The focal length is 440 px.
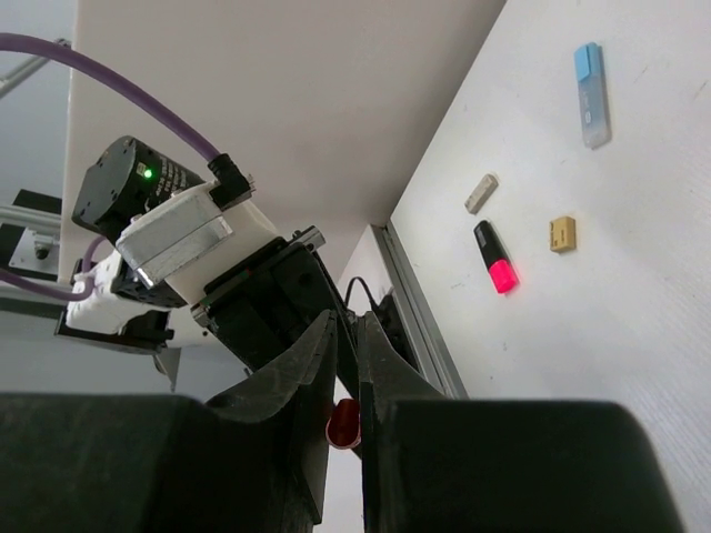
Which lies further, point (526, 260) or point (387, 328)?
point (387, 328)

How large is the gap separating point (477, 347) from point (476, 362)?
0.74 inches

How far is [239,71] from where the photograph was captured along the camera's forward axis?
670 mm

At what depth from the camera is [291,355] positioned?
100 millimetres

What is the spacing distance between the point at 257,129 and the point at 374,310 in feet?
1.201

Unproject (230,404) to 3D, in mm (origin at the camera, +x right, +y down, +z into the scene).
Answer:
(-22, 23, 71)

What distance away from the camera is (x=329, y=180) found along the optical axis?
817mm

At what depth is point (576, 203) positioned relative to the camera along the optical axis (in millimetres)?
441

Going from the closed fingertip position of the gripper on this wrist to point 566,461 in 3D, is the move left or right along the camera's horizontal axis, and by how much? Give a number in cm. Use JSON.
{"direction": "right", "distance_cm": 2.0}

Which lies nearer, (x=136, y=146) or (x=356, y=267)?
(x=136, y=146)

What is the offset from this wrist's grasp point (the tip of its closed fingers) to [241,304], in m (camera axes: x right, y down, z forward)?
(-0.056, 0.002, 0.068)

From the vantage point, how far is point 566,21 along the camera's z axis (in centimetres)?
50.7

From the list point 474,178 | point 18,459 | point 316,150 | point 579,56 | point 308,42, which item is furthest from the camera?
point 316,150

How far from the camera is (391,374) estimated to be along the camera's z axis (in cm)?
8.9

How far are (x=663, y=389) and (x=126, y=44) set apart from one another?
75.9 centimetres

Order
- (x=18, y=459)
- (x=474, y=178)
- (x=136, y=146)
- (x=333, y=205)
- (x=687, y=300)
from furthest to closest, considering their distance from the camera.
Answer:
(x=333, y=205) → (x=474, y=178) → (x=687, y=300) → (x=136, y=146) → (x=18, y=459)

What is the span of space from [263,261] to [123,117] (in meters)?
0.585

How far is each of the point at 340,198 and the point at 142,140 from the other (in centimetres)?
35.1

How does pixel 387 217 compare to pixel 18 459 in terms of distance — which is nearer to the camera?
pixel 18 459

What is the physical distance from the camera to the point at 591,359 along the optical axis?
1.280ft

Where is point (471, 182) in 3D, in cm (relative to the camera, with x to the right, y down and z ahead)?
(15.0, -11.4, 61.4)

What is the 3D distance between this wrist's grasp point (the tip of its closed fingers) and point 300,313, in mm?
85

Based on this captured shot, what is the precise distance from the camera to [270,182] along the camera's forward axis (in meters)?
0.798

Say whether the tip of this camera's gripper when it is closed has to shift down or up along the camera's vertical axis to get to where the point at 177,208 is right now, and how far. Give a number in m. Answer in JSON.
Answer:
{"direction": "up", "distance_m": 0.042}

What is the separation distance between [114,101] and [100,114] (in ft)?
0.111

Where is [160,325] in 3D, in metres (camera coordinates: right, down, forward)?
(-0.256, 0.078, 0.543)

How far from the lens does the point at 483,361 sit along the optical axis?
1.698ft
